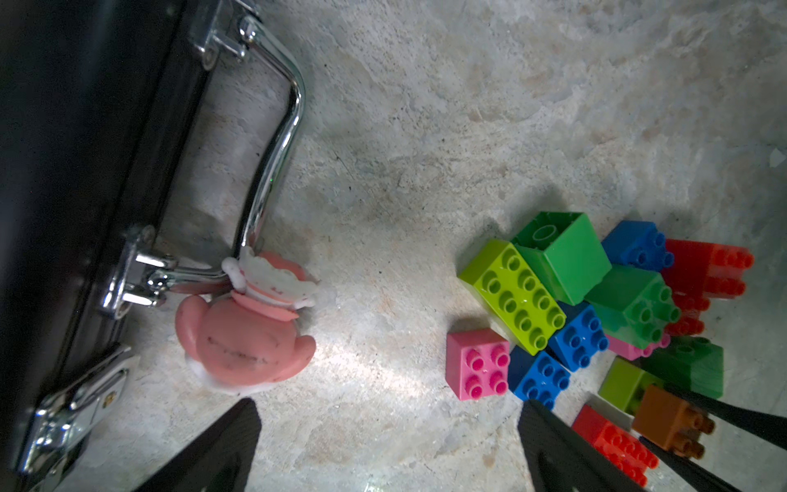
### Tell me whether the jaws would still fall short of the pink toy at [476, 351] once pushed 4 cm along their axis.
Yes

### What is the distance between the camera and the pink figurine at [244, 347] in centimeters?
11.0 cm

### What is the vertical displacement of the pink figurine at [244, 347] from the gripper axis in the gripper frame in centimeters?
Up 0.6 cm

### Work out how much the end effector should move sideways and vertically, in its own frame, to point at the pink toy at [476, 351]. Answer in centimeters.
Right 5.0 cm, down 3.1 cm

